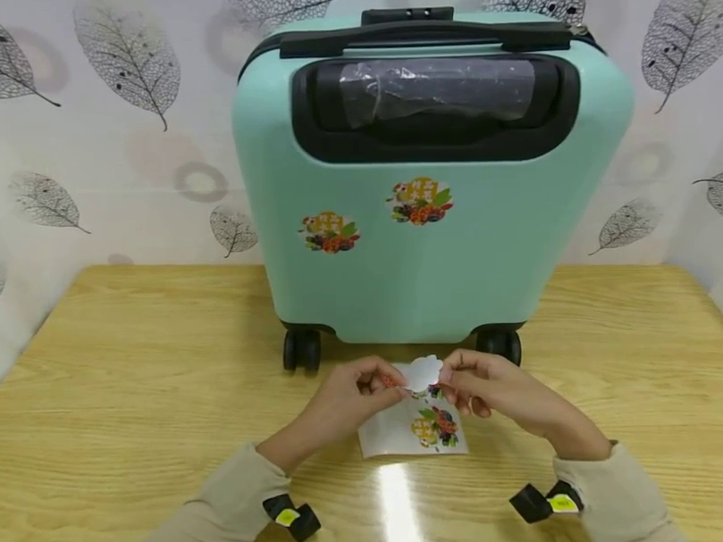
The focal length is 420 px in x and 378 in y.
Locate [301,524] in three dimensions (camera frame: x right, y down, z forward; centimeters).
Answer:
(-5.5, 25.7, 39.2)

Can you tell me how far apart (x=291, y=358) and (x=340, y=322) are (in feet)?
0.298

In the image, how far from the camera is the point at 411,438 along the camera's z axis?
48.5 centimetres

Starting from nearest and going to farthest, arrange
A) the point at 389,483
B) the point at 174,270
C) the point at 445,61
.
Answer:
1. the point at 445,61
2. the point at 389,483
3. the point at 174,270

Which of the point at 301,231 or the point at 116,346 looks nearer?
the point at 301,231

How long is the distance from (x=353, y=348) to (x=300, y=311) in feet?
0.432

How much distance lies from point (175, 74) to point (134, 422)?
0.456 meters

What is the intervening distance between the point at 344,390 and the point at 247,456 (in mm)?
108

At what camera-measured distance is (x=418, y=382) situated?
0.438m

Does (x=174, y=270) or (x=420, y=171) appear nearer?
(x=420, y=171)

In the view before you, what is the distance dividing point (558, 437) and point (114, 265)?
26.83 inches

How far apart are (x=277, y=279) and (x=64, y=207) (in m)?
0.399

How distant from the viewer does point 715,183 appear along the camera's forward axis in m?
0.600

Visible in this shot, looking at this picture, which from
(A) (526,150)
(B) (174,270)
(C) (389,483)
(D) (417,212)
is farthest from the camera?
(B) (174,270)

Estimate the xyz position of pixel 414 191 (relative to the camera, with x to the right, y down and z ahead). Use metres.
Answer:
(0.043, -0.073, 0.348)

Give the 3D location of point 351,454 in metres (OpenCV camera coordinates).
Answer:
(-0.012, 0.228, 0.479)

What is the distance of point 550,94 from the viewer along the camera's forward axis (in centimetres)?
29.3

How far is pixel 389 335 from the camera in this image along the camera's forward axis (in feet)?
1.700

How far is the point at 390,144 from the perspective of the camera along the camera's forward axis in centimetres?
32.3

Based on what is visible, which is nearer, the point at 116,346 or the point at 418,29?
the point at 418,29

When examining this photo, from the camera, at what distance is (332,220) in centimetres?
37.2

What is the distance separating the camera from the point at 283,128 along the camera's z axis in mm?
306

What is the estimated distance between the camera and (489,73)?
0.937 feet
